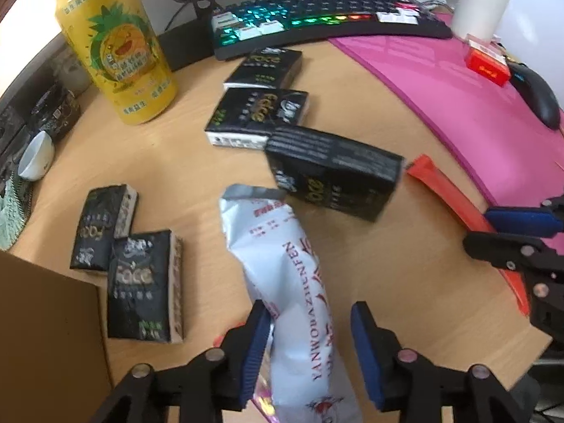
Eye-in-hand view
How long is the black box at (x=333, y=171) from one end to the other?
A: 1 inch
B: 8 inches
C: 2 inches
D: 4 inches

C

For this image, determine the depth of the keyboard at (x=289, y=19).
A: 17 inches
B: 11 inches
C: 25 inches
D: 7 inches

D

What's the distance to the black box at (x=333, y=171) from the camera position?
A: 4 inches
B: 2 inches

A

